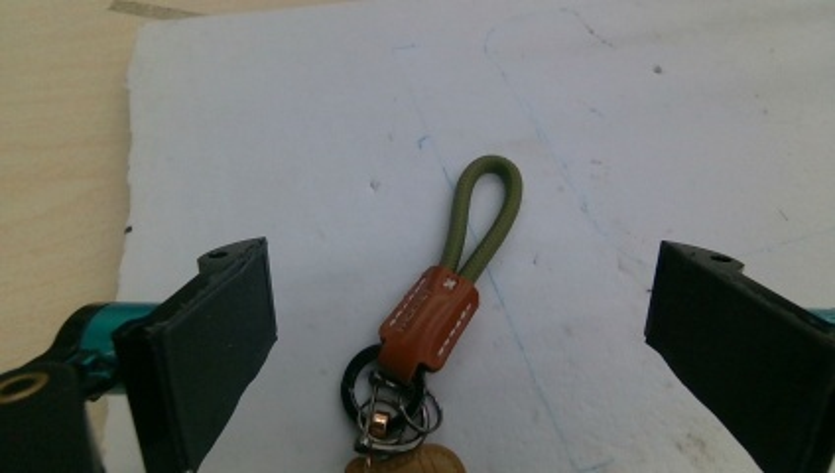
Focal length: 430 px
will need to grip the brown tag seen at <422, 330>, how wide is it
Answer in cm. Write numbers in words.
Answer: Two centimetres
If I'm looking through this camera, how far away is the brown tag seen at <422, 330> (cm)? Write numbers in words.
Answer: Fourteen centimetres
Checking: how far is the keychain seen at <398, 416> from the brown tag seen at <422, 330> (cm)? Write numbers in words.
Answer: Three centimetres
how far away is the keychain from the camera in this shot
Answer in cm. Write numbers in words.
Answer: Thirteen centimetres
How much does the brown tag seen at <422, 330> measure along its longest side (cm)? Write numbers in words.
Answer: Four centimetres
